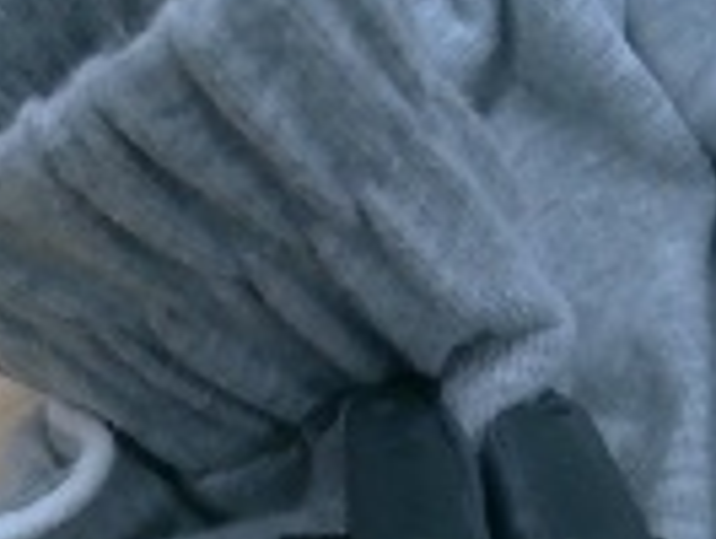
the point at [180, 13] depth: 8.5 cm
the point at [110, 406] to the point at [180, 13] dist: 3.7 cm
viewer distance to the point at [449, 239]: 9.7 cm
the point at [110, 406] camera distance: 10.4 cm
